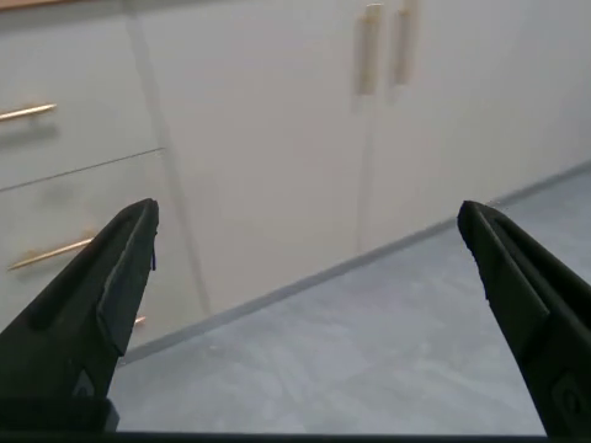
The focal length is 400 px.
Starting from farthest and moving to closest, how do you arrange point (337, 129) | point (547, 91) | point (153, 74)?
point (547, 91) > point (337, 129) > point (153, 74)

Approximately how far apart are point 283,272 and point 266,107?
0.454 metres

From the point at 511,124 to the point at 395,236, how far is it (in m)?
0.464

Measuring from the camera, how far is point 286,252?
3.265 ft

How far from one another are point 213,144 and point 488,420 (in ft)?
2.748

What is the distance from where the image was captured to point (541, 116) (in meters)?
1.237

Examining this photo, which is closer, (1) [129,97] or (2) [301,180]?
(1) [129,97]

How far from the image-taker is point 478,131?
1114mm

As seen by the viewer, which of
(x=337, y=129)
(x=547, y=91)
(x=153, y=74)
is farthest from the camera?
(x=547, y=91)

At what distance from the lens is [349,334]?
41.01 inches

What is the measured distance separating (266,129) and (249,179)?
4.16 inches

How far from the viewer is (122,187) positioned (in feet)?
2.198

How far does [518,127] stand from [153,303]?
1.126 meters

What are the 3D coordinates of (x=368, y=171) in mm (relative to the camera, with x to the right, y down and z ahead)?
(175, -122, 982)

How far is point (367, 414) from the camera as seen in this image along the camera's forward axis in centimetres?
90.5

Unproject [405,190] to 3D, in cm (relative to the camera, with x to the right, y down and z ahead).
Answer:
(29.6, -8.6, 110.2)

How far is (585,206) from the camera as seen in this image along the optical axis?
1.414 metres

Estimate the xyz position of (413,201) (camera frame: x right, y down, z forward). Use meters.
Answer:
(0.330, -0.058, 1.151)

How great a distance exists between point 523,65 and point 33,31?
108.9 centimetres

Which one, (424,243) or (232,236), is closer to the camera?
(232,236)

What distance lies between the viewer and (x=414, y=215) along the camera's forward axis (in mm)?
1197

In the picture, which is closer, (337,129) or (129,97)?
(129,97)

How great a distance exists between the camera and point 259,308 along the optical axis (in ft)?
3.564
